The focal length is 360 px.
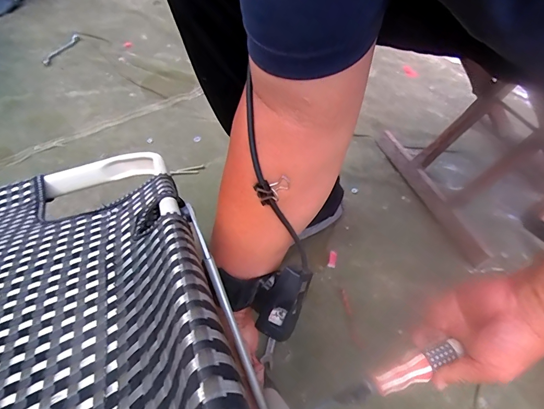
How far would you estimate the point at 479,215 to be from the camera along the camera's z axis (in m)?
0.650

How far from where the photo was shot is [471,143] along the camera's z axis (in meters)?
0.742

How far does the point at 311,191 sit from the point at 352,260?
30.9 cm

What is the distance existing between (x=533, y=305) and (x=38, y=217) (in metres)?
0.486

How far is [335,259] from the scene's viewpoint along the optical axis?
22.75 inches

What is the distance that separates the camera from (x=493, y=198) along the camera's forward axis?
67.3 cm

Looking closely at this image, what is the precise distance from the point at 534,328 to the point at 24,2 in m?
1.400

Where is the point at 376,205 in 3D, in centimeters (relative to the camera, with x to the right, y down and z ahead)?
(18.8, 0.3, 65.1)

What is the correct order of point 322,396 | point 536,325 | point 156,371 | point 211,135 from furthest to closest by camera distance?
point 211,135 > point 322,396 > point 536,325 > point 156,371

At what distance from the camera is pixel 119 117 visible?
0.793 metres

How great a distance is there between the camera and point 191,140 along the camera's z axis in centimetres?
74.9

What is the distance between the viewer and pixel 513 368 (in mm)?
310

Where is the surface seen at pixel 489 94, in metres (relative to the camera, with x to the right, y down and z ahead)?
(0.353, -0.175, 0.598)

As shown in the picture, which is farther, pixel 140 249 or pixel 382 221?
pixel 382 221

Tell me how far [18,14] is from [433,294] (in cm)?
128.0

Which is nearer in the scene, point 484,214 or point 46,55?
point 484,214

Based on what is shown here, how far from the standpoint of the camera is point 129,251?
263mm

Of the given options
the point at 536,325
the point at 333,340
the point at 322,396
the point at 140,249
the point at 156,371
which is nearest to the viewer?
the point at 156,371

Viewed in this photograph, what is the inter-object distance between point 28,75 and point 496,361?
3.544 ft

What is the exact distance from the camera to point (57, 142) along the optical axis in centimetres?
73.7

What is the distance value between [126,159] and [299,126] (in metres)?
0.290

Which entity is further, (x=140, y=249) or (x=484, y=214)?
(x=484, y=214)

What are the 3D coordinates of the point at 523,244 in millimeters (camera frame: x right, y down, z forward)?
(414, 67, 591)
